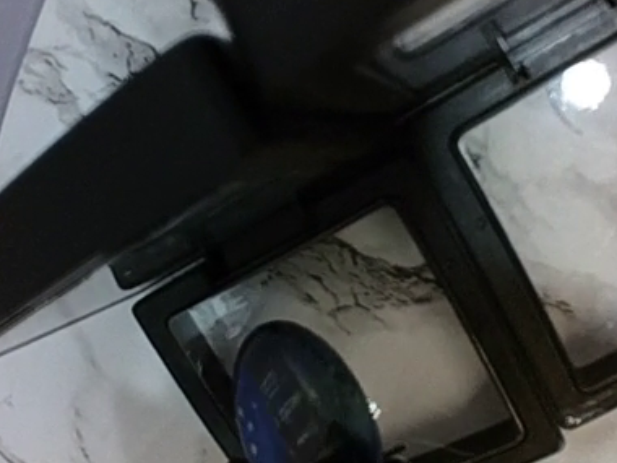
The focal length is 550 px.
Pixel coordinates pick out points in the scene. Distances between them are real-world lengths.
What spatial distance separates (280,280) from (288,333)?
0.02 metres

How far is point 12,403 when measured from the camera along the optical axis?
0.499ft

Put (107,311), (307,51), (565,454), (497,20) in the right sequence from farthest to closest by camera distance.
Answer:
(107,311)
(565,454)
(497,20)
(307,51)

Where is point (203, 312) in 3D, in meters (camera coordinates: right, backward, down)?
(-0.023, -0.120, 0.018)

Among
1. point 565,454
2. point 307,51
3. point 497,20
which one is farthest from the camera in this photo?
point 565,454

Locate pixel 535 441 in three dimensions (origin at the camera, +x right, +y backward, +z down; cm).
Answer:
(4.5, -10.0, 4.3)

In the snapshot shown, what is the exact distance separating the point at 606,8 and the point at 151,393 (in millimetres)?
133

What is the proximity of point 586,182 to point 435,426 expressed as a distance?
2.37 inches

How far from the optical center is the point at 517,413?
0.328 ft

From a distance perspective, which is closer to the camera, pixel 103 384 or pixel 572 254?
pixel 572 254

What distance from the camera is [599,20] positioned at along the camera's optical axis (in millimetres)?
82

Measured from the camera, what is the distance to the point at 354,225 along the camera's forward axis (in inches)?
4.31

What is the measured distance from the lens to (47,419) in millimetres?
149

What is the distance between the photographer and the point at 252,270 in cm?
10.8

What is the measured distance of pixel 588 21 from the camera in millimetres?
83

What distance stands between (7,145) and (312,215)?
0.287 ft

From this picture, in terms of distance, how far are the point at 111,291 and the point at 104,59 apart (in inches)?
2.18

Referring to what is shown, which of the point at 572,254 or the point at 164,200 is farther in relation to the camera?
the point at 572,254

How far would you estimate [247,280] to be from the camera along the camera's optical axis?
118 mm

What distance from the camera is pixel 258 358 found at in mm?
96

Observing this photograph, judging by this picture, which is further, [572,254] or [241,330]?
[241,330]

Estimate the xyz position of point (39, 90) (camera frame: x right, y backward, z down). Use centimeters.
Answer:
(-6.7, -12.4, -3.5)

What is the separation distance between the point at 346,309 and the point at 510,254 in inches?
1.43
